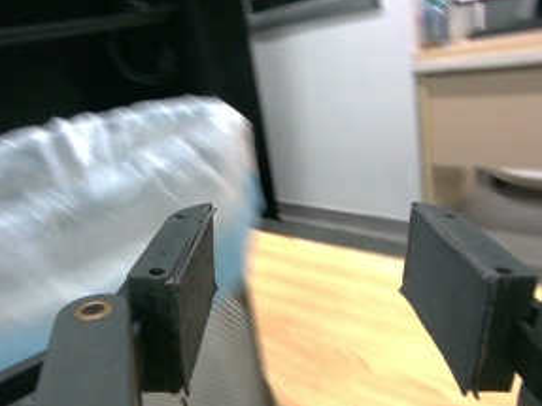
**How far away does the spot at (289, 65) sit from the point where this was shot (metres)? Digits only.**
1.740

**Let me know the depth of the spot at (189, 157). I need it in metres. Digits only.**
0.178

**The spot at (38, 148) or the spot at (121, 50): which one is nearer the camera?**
spot at (38, 148)

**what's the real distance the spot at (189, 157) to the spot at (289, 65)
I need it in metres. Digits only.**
1.665

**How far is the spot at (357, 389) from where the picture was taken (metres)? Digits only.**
0.383

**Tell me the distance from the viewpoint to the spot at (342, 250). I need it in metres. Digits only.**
0.616

